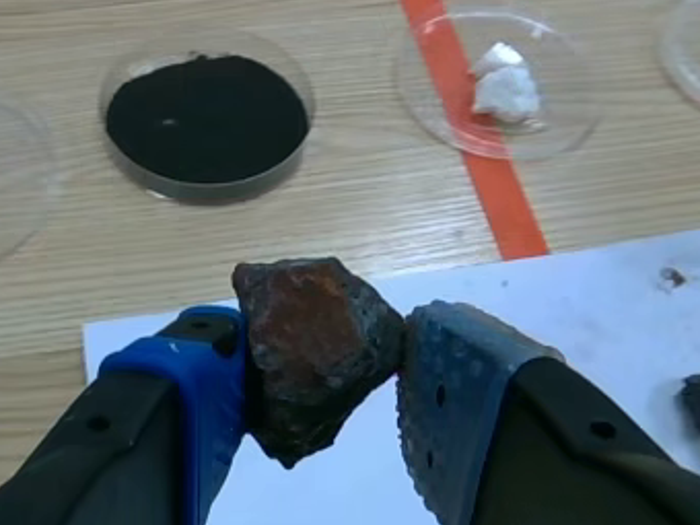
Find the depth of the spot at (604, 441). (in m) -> Roughly 0.094 metres.
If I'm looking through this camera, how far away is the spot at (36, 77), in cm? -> Roughly 34.6 centimetres.
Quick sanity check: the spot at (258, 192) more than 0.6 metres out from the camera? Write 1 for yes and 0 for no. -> 0
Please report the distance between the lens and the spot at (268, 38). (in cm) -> Roughly 37.7 centimetres.
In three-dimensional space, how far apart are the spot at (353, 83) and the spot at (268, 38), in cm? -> Roughly 4.6 centimetres.
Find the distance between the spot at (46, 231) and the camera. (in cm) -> Roughly 30.2 centimetres.
